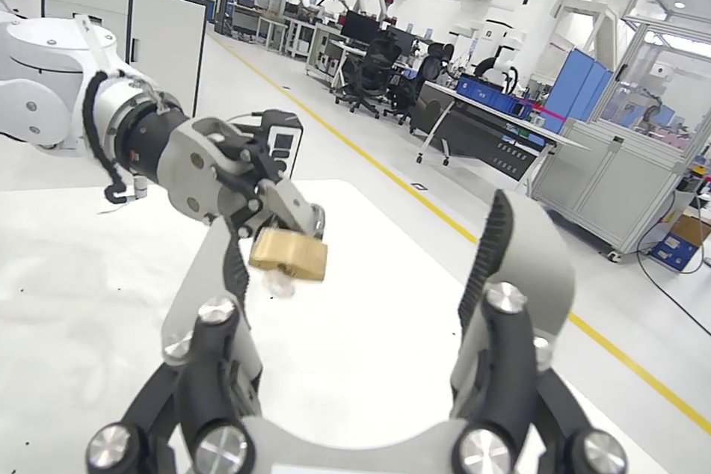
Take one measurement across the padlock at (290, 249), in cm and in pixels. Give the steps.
True size ≈ 2.7 cm
Edges: (284, 275), (296, 231)
Apparent size = √((296 - 284)² + (275 - 231)²) = 46 px
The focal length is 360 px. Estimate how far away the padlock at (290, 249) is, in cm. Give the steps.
Depth = focal length · true size / apparent size = 360 · 2.7 / 46 = 21.1 cm
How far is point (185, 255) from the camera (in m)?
0.450
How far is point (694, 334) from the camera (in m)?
2.119
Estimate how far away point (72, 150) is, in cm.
28.5
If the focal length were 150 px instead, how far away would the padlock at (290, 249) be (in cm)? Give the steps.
Depth = focal length · true size / apparent size = 150 · 2.7 / 46 = 8.8 cm
